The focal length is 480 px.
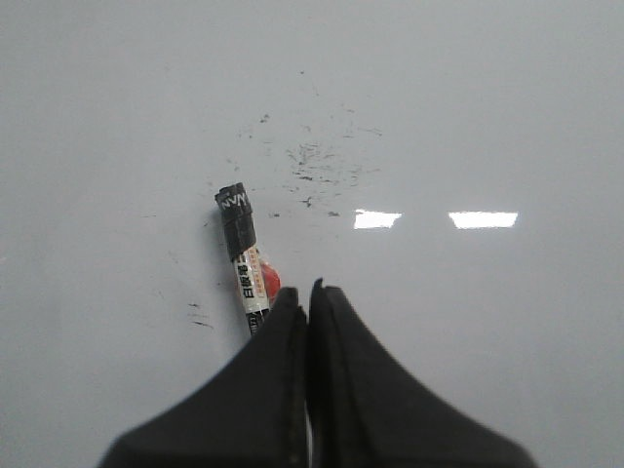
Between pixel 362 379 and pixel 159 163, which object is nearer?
pixel 362 379

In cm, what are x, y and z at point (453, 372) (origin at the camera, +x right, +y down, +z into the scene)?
(9.3, 10.6, 31.8)

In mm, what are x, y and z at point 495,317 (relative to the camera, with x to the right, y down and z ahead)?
(122, 70, 321)

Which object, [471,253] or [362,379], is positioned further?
[471,253]

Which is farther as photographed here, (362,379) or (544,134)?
(544,134)

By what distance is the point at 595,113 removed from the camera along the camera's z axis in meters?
0.329

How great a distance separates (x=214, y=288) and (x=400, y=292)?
0.126 meters

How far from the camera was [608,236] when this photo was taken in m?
0.321

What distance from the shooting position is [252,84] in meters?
0.335

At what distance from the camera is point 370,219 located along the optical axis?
1.075 ft

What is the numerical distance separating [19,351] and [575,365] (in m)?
0.371

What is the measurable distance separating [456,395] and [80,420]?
251 millimetres

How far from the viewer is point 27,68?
338 millimetres

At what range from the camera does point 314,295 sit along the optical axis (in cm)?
11.2

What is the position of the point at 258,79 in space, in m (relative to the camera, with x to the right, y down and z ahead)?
(-0.038, -0.093, 0.336)

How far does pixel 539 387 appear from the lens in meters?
0.316

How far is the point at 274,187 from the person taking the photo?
0.330m

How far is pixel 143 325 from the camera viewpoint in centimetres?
32.4

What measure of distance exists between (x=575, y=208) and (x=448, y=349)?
0.419ft

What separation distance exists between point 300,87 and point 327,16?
0.054m

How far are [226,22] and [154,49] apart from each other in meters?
0.054
